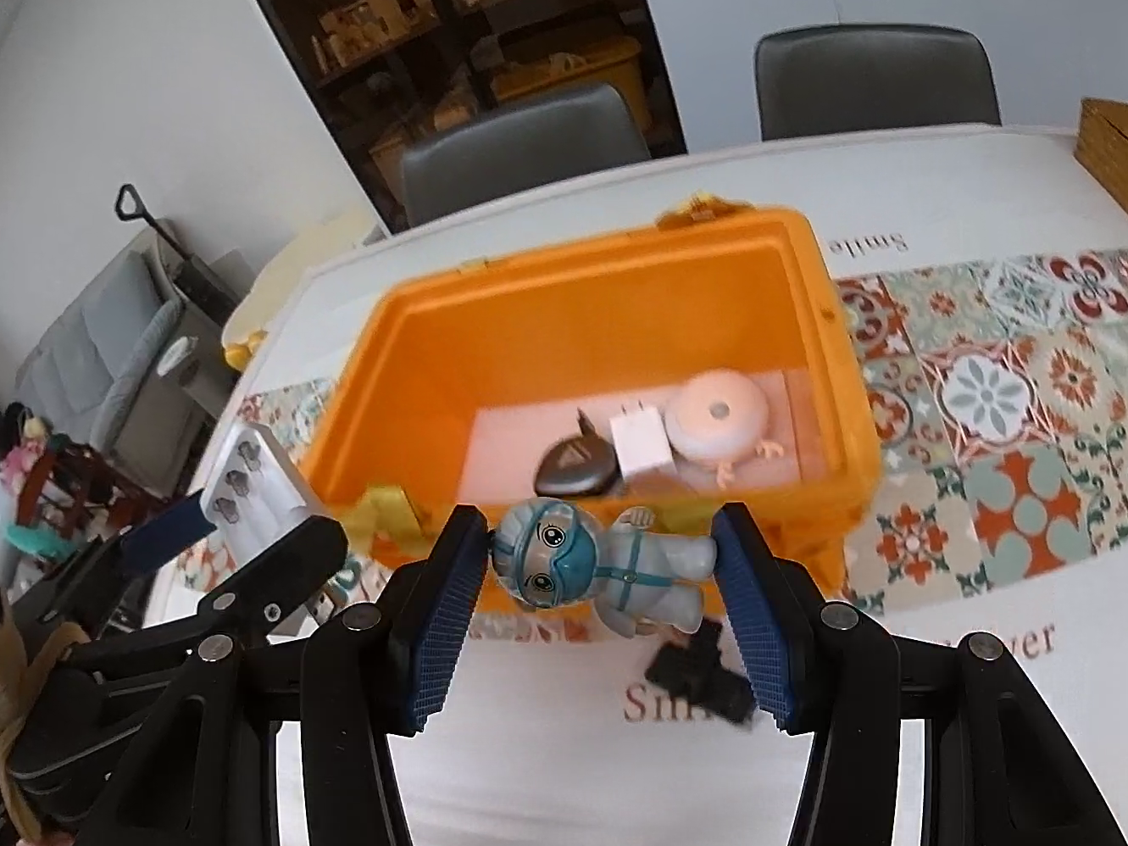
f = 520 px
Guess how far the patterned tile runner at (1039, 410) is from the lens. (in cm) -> 28.9 cm.
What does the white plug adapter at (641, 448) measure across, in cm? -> 3.6 cm.
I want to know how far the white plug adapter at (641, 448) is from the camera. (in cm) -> 34.4 cm.
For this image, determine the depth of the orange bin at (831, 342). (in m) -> 0.215 m.
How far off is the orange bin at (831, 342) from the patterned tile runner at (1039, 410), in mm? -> 243 mm.
